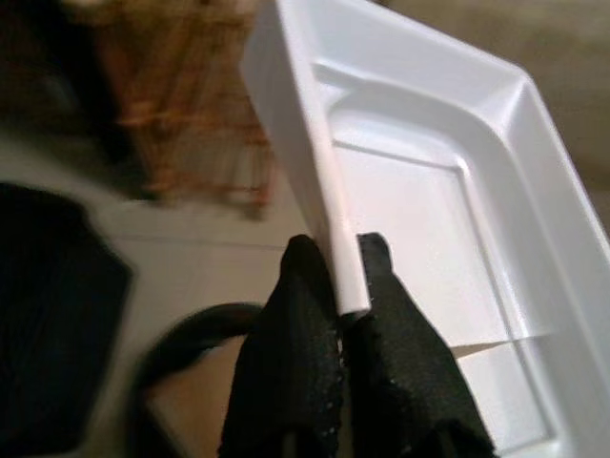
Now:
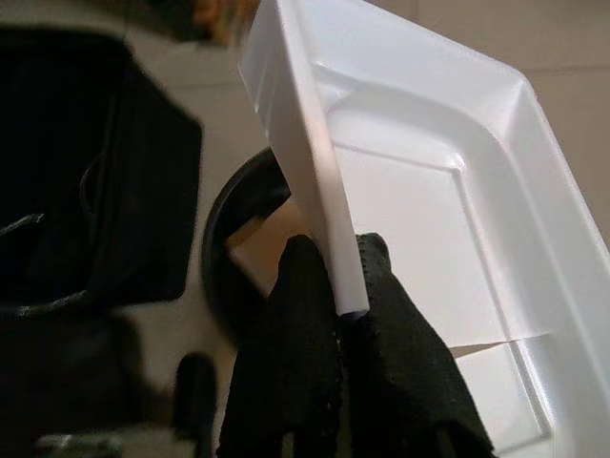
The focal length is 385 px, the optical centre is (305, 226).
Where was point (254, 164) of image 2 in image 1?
[187, 323]
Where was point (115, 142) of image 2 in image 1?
[63, 292]
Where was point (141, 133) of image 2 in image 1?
[86, 283]
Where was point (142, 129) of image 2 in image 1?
[88, 280]
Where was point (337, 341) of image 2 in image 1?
on the gripper
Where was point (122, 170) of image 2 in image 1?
[63, 317]
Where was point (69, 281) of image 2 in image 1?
out of view
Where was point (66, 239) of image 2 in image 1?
out of view
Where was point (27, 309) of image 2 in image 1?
out of view
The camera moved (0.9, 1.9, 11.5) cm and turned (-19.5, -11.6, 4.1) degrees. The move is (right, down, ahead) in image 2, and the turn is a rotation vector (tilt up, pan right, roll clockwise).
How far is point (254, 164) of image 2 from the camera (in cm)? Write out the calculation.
In image 1: (187, 323)
Lens distortion: small
Corrected for the turn = (187, 323) rotated by (19.5, 11.6, -4.1) degrees = (273, 193)
Shift in y = 193 − 164 = 29 px
Pixels from centre = 193 − 226 = -33 px
Depth = (focal length × move down − pixels from centre × move ahead) ÷ shift = (385 × 1.9 − (-33) × 11.5) ÷ 29 = (731.5 − (-379.5)) ÷ 29 = 1111 ÷ 29 = 38.3 cm
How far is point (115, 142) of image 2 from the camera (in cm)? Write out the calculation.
In image 1: (63, 292)
Lens distortion: small
Corrected for the turn = (63, 292) rotated by (19.5, 11.6, -4.1) degrees = (162, 172)
Shift in x = 162 − 115 = 47 px
Pixels from centre = 162 − 305 = -143 px
Depth = (focal length × move right − pixels from centre × move ahead) ÷ shift = (385 × 0.9 − (-143) × 11.5) ÷ 47 = (346.5 − (-1644.5)) ÷ 47 = 1991 ÷ 47 = 42.4 cm
